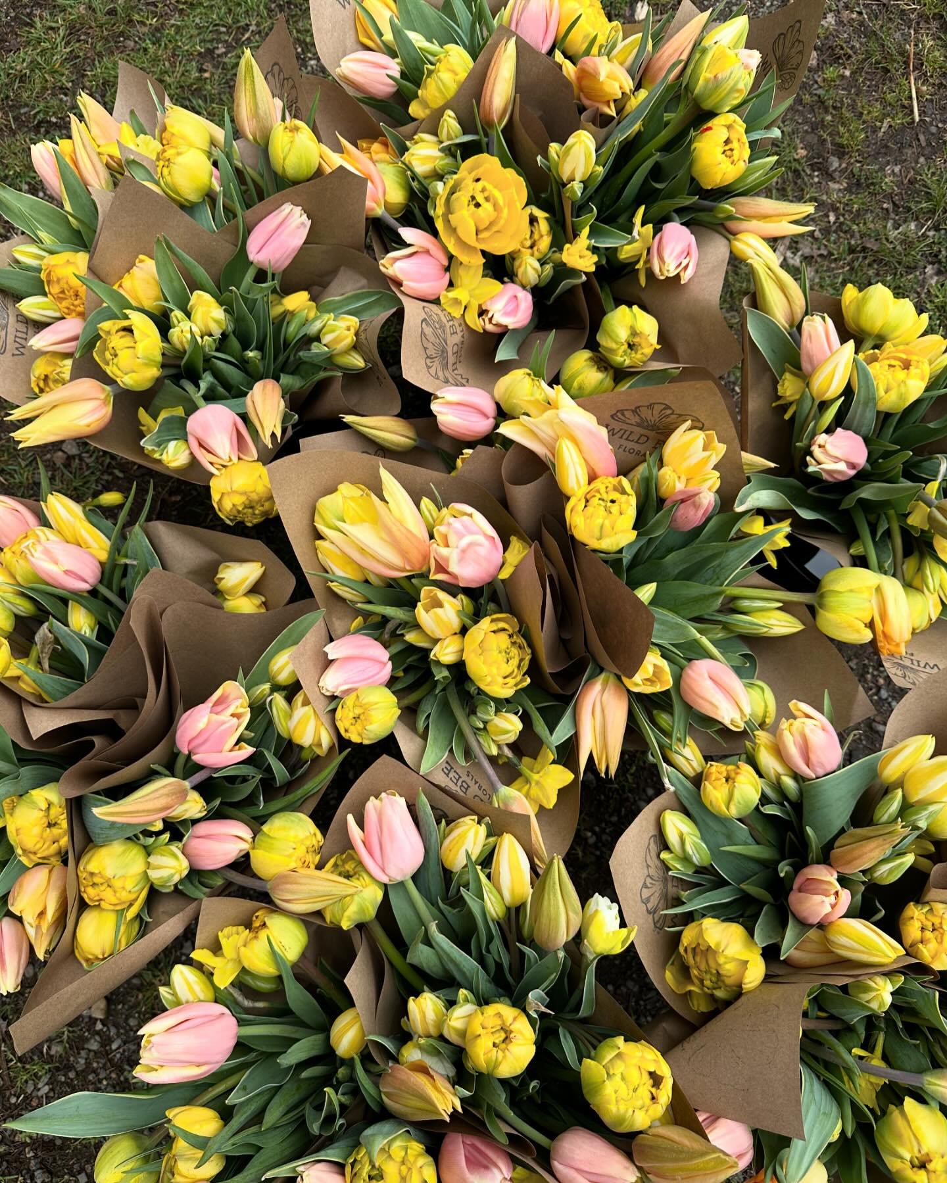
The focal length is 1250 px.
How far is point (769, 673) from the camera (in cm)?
84.6
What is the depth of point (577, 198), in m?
0.834
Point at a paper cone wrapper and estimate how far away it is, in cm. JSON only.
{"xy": [736, 1034], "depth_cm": 73.6}
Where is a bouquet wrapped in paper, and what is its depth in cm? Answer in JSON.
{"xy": [185, 803], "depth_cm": 74.2}
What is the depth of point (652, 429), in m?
0.776
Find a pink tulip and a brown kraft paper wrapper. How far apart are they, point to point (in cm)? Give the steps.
Pink tulip: pixel (602, 722), depth ≈ 77.6 cm
Brown kraft paper wrapper: pixel (168, 912), depth ≈ 77.0 cm
Offset across the image ≈ 29.2 cm
Depth offset = 77.6 − 77.0 = 0.6 cm
Distance = √(offset across the image² + depth offset²) = √(29.2² + 0.6²) = 29.2 cm
